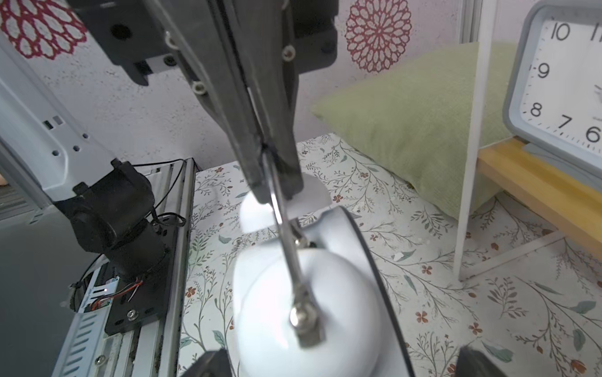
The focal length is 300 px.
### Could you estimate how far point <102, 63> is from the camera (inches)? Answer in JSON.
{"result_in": 24.7}

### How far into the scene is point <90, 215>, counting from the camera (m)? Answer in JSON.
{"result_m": 0.370}

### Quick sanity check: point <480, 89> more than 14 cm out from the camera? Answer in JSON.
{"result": true}

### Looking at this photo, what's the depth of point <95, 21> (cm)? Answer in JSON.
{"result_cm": 11.7}

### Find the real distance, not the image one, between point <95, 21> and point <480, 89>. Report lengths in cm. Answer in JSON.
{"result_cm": 23.5}

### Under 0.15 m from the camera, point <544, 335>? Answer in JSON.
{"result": false}

